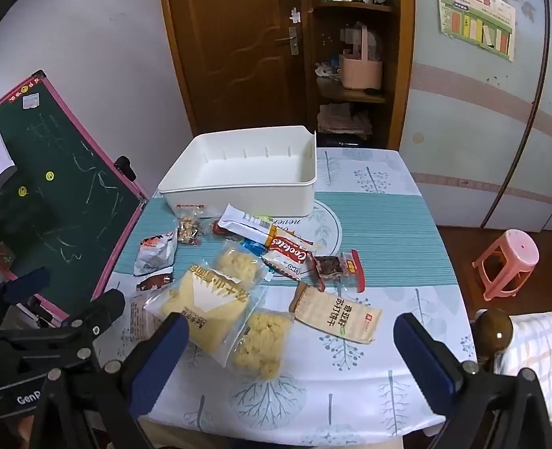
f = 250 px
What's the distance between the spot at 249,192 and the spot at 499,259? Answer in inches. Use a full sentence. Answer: The segment joining the spot at 249,192 and the spot at 499,259 has a length of 57.8 inches.
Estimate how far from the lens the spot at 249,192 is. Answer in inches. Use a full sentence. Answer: Measured from the camera, the spot at 249,192 is 16.8 inches away.
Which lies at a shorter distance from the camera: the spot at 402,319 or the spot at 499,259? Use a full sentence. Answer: Comparing how far the spot at 402,319 and the spot at 499,259 are from the camera, the nearer is the spot at 402,319.
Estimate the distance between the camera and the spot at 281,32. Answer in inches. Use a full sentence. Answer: The depth of the spot at 281,32 is 44.5 inches.
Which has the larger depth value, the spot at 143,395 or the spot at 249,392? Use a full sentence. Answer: In terms of distance to the camera, between the spot at 143,395 and the spot at 249,392 the larger belongs to the spot at 249,392.
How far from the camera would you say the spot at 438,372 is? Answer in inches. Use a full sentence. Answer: Along the camera's viewing axis, the spot at 438,372 is 2.3 inches out.
